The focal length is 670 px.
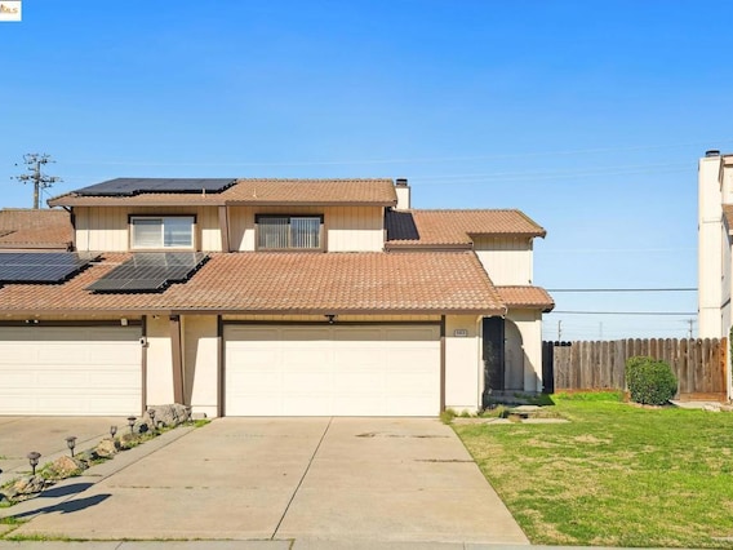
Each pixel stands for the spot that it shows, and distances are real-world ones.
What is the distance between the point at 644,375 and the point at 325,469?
39.6 feet

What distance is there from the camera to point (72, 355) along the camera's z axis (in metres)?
16.6

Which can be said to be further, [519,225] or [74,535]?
[519,225]

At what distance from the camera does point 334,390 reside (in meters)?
16.4

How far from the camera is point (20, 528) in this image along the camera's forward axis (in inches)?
285

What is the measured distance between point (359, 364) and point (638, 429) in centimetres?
648

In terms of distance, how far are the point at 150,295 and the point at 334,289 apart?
4.59 meters

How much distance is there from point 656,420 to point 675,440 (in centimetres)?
351

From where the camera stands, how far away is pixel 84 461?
10.5 m

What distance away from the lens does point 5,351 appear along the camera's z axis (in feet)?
54.6

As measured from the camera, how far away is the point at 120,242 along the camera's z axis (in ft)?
67.0

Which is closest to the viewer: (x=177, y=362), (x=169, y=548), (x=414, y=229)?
(x=169, y=548)

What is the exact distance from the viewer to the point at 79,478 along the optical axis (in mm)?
9657

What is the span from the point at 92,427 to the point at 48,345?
3087mm

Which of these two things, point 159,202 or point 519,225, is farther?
point 519,225

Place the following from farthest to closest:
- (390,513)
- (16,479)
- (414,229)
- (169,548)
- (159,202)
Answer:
1. (414,229)
2. (159,202)
3. (16,479)
4. (390,513)
5. (169,548)

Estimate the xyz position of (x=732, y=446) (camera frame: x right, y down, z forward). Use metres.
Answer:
(6.68, 3.12, 12.17)

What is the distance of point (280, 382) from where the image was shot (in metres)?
16.4

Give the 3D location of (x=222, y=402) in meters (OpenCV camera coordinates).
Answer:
(-3.52, 3.11, 16.35)

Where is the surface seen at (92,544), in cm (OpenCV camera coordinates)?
(-275, 270, 672)

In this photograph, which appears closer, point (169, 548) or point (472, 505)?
point (169, 548)

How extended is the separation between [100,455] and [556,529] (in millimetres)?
7649

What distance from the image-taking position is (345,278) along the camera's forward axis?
58.6 ft
